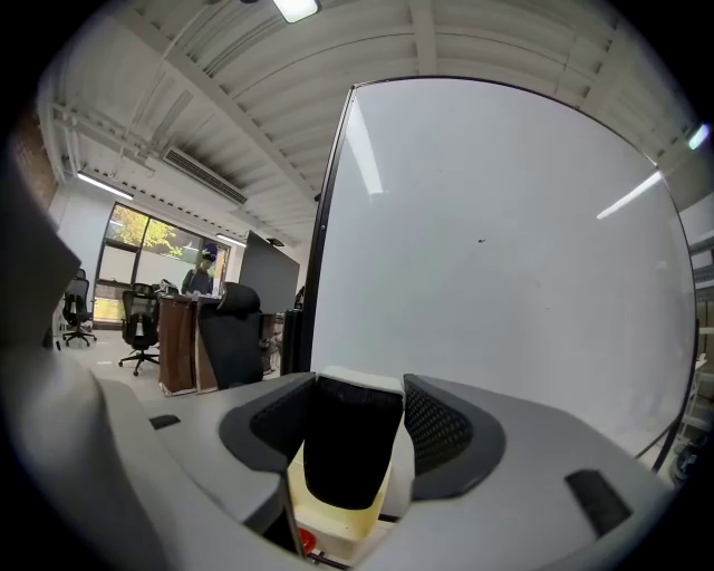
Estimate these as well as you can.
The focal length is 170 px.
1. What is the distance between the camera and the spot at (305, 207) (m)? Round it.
Maybe 3.3 m.
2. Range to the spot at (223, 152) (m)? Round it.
It's about 1.8 m away.
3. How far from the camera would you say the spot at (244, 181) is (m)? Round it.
I'd say 2.5 m.
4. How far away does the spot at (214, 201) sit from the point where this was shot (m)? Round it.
Maybe 2.5 m.
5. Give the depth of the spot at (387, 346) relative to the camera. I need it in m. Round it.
Roughly 0.2 m from the viewpoint.
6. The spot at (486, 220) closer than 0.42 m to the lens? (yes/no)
Yes
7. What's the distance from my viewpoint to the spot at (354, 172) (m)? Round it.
Maybe 0.2 m.
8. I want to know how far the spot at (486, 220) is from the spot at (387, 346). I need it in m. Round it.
Around 0.2 m.
